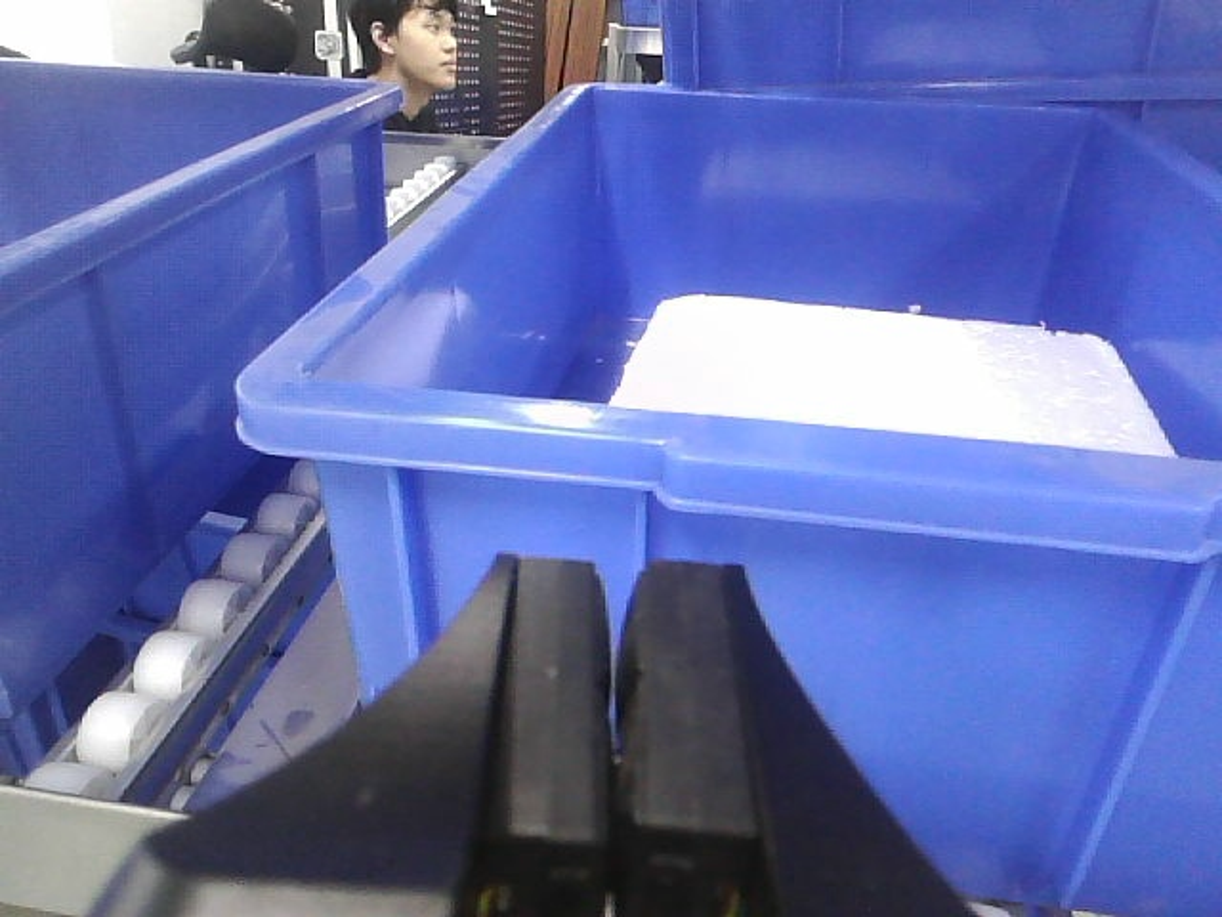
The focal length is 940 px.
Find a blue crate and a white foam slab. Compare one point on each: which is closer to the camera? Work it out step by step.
Blue crate: pixel (862, 516), depth ~ 20.7 cm
White foam slab: pixel (896, 373), depth ~ 45.8 cm
Depths: 20.7 < 45.8
Closer to the camera: blue crate
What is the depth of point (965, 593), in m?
0.236
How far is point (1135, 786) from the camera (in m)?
0.262
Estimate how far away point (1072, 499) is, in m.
0.200
